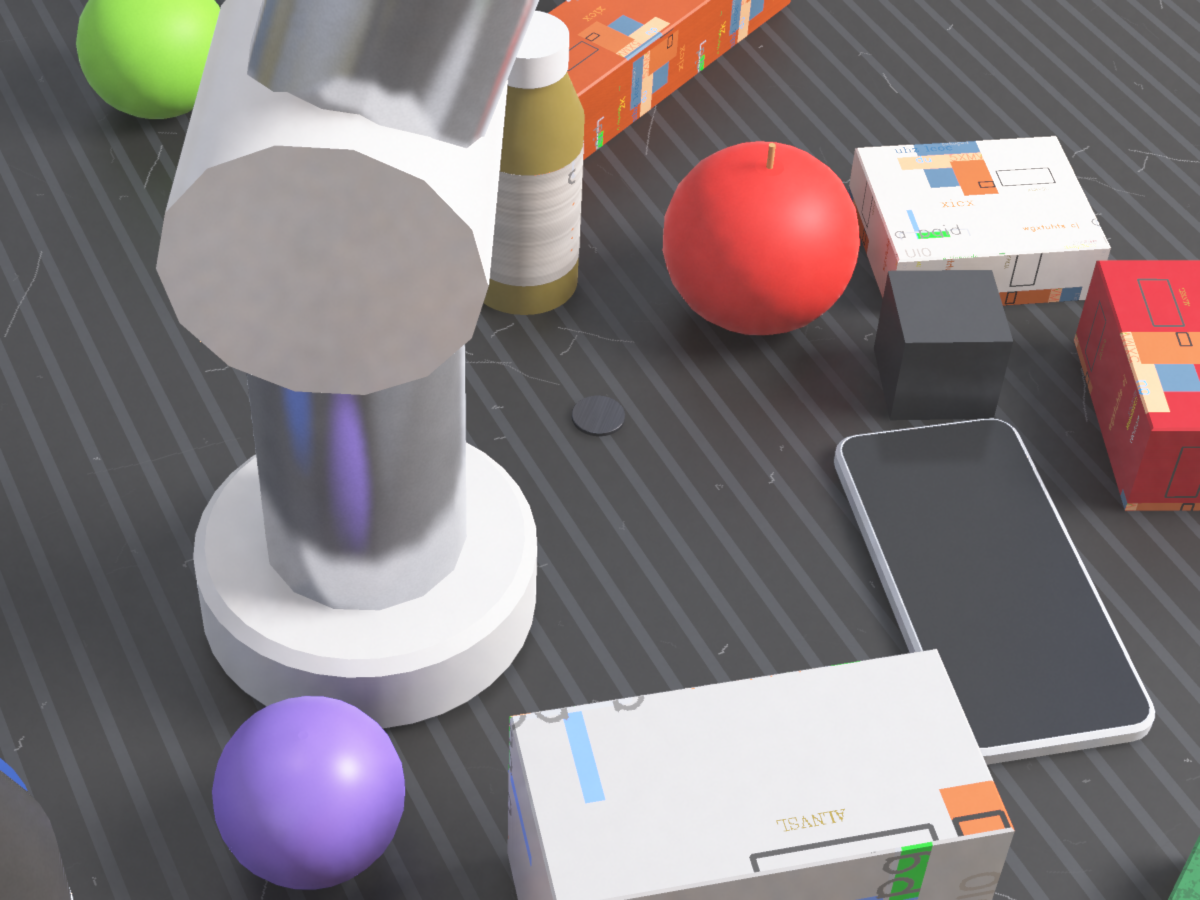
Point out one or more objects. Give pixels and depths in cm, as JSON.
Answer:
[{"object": "phone", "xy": [993, 587], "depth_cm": 70.0}, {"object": "ball", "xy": [308, 792], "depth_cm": 57.8}]

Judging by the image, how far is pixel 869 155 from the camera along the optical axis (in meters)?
0.83

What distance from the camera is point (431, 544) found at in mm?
639

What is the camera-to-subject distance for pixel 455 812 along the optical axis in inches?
25.08

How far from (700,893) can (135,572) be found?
0.26 m

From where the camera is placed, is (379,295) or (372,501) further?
(372,501)

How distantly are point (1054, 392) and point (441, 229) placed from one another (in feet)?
1.12

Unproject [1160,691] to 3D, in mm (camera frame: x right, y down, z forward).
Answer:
(188, 81, 681)

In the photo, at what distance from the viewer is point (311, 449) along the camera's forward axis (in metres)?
0.60

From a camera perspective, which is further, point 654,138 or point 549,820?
point 654,138

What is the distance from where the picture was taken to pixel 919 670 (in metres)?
0.59

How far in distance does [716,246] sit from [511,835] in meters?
0.25

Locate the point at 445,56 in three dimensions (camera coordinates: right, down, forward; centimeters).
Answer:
(-3.8, -9.6, 49.8)

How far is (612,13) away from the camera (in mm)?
881

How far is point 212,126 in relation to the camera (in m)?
0.52

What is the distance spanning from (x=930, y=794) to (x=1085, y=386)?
0.27 m

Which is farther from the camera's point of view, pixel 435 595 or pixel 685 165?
pixel 685 165

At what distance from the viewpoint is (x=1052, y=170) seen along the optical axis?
831mm
